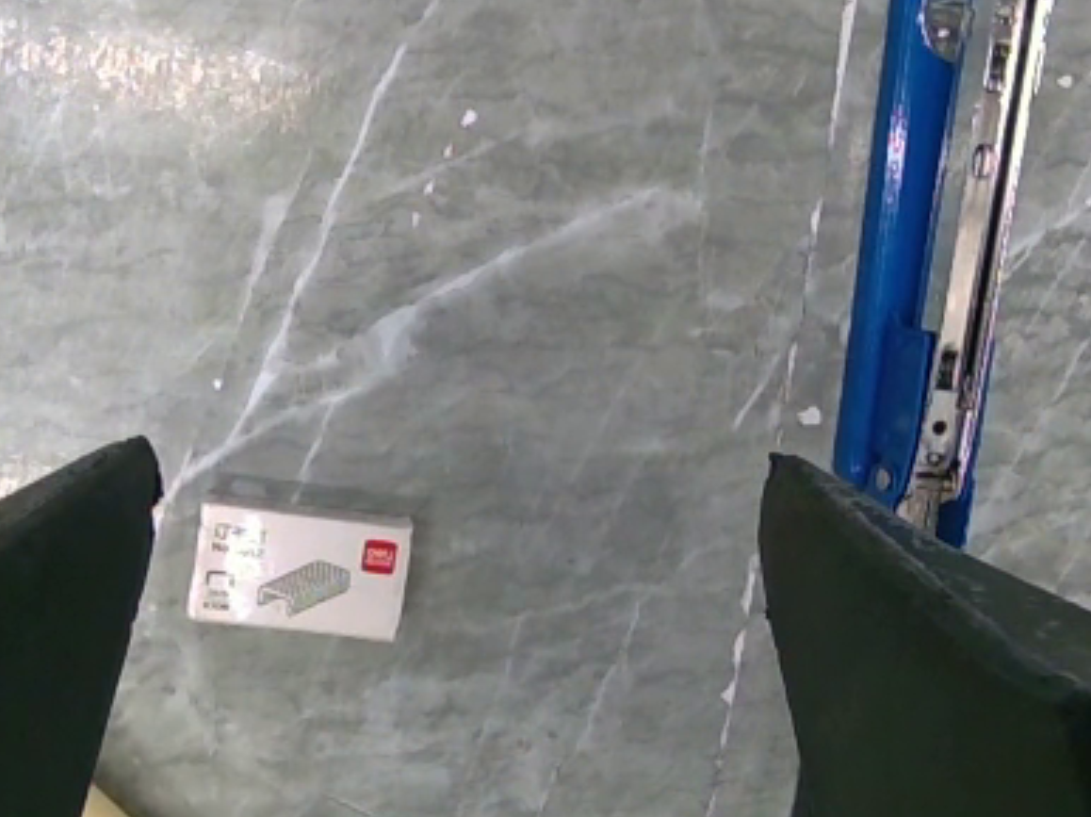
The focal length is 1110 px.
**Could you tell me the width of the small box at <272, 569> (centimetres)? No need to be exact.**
about 3 centimetres

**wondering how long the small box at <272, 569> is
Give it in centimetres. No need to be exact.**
about 5 centimetres

